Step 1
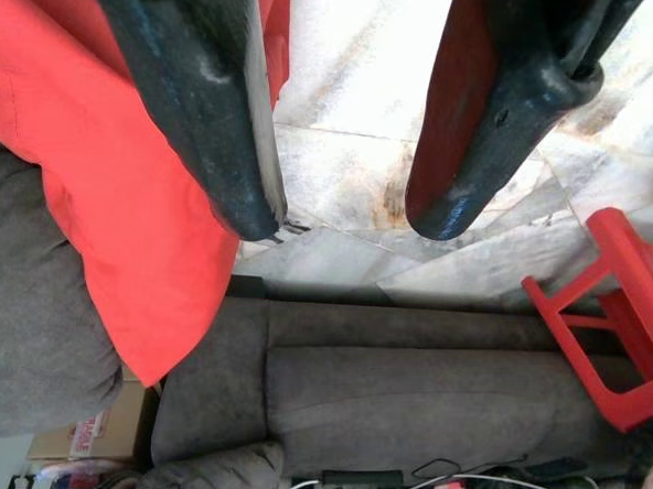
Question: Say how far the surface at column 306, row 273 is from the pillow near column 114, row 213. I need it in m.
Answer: 0.949 m

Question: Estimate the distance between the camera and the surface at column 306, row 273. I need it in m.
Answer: 1.187 m

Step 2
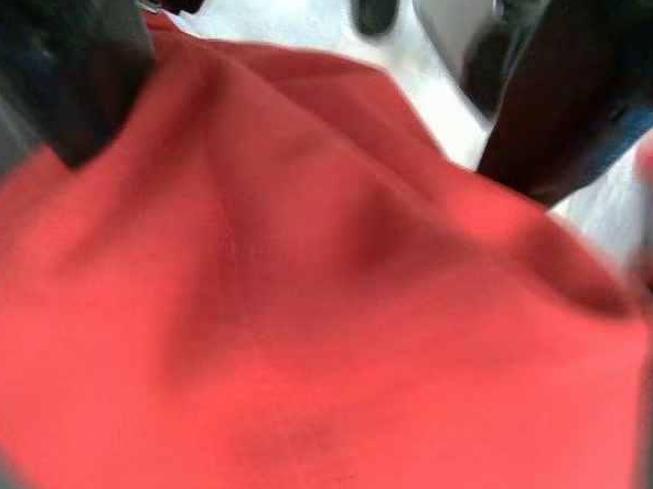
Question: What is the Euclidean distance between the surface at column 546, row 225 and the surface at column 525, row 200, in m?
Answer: 0.006 m

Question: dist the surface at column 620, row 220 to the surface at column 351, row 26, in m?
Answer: 0.864 m

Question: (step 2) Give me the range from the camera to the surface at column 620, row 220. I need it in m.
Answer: 1.072 m

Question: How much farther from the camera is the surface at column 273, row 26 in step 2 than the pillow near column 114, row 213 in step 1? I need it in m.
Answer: 0.334 m

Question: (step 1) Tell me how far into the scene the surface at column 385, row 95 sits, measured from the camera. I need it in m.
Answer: 0.782 m

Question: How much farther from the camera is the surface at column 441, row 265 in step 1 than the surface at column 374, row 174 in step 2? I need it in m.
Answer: 1.124 m

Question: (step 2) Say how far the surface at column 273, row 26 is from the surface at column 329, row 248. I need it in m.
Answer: 0.593 m

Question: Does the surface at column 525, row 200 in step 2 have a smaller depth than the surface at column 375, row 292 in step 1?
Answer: yes

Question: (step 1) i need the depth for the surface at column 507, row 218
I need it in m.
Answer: 1.060 m

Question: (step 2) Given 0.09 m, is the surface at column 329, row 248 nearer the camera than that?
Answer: yes

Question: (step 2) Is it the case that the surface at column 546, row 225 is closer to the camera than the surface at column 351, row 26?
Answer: yes

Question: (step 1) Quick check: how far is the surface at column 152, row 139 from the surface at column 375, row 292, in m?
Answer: 1.095 m

